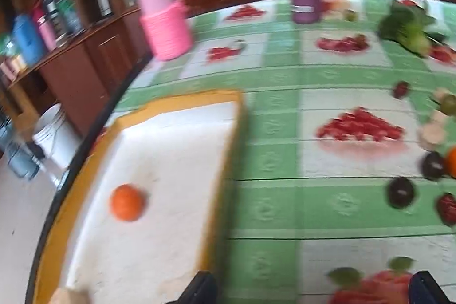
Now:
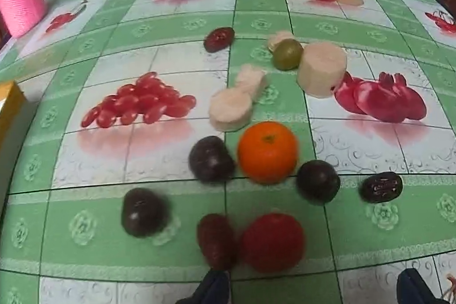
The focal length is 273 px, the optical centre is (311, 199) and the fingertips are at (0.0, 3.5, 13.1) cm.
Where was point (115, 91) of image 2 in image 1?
[336, 116]
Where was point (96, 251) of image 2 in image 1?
[362, 219]
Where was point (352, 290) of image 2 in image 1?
out of view
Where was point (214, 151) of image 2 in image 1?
[436, 160]
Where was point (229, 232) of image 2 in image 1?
out of view
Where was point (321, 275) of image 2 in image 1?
out of view
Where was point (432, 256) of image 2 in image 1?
out of view
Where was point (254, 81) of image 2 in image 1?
[443, 121]
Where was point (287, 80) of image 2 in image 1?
[451, 121]
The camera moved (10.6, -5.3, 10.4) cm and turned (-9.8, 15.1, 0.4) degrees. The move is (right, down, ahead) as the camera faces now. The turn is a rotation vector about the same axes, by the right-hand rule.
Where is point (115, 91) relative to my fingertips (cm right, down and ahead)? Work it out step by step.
Same point in image 1: (336, 116)
Lens distortion: too large to triangulate
Depth by eye ≈ 16.1 cm
Right of the camera ≈ -15.5 cm
Down from the camera ≈ -8.5 cm
Offset = (right, down, depth) - fingertips = (-15.5, -8.5, 16.1) - (0.0, 3.5, 13.1) = (-15.5, -12.0, 3.0) cm
Would closing now pinch that exact spot? no
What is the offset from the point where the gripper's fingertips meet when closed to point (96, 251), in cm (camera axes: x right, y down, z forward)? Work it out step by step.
Same point in image 1: (362, 219)
Lens distortion: too large to triangulate
Depth by eye ≈ 11.9 cm
Right of the camera ≈ -12.4 cm
Down from the camera ≈ 3.0 cm
Offset = (right, down, depth) - fingertips = (-12.4, 3.0, 11.9) - (0.0, 3.5, 13.1) = (-12.4, -0.5, -1.2) cm
Would closing now pinch that exact spot? no
